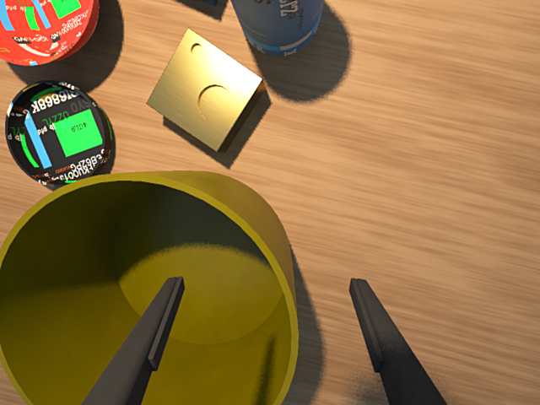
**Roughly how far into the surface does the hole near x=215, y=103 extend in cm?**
roughly 0.3 cm

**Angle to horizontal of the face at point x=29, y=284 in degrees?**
roughly 89°

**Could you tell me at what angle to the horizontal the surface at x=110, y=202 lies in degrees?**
roughly 88°

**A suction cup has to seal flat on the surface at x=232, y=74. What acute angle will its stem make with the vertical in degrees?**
roughly 0°

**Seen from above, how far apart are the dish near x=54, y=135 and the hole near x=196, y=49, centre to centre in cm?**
roughly 16.4 cm

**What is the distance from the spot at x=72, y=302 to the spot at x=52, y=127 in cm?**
roughly 17.5 cm

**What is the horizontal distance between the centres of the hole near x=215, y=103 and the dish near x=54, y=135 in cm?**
roughly 16.5 cm

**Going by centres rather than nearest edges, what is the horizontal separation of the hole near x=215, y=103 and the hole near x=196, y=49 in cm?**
roughly 4.6 cm

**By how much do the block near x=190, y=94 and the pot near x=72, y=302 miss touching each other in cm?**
roughly 2.0 cm

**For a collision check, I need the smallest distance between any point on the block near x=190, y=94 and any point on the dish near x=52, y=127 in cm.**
roughly 5.3 cm

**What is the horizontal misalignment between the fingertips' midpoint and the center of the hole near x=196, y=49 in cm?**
roughly 15.4 cm

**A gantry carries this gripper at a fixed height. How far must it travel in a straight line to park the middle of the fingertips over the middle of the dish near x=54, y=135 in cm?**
roughly 23.1 cm

